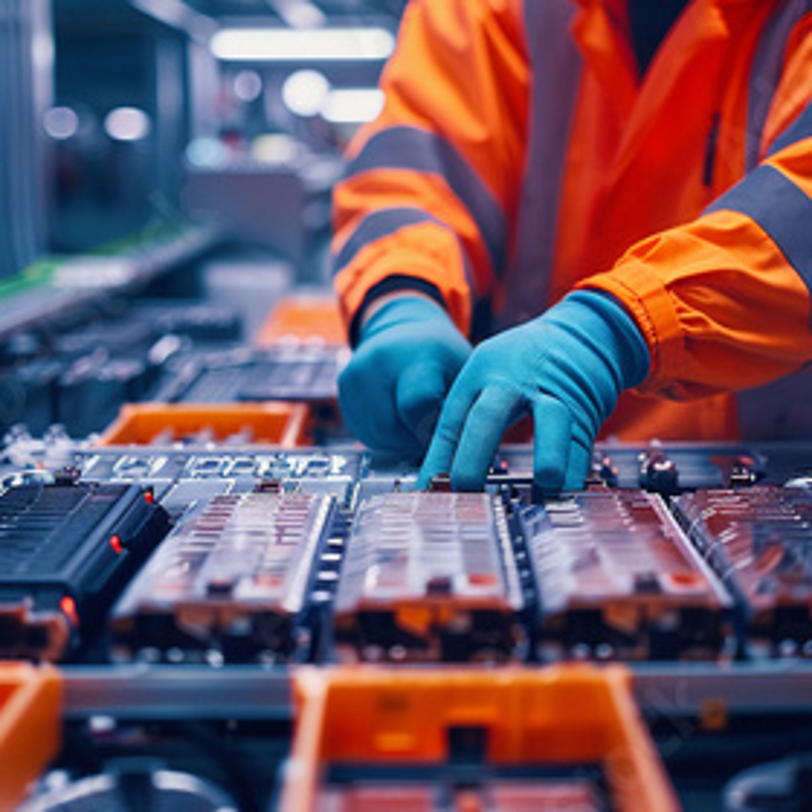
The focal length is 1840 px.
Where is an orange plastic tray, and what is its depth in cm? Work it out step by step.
Location: (207, 421)
Edges: (105, 430), (305, 421)
Size in pixels = √((305 − 105)² + (430 − 421)²) = 200 px
Actual size ≈ 16.3 cm
Distance from the camera = focal length × actual size ÷ size in pixels = 1840 × 16.3 ÷ 200 = 150.0 cm
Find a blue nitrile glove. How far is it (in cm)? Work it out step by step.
Location: (540, 387)
Edges: (421, 485), (630, 320)
Size in pixels = √((630 − 421)² + (485 − 320)²) = 266 px
Actual size ≈ 17.4 cm
Distance from the camera = focal length × actual size ÷ size in pixels = 1840 × 17.4 ÷ 266 = 120.4 cm
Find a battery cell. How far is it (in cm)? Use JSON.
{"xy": [10, 578], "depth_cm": 94.9}
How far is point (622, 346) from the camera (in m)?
1.217
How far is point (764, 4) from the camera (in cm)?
139.7
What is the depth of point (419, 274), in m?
1.384
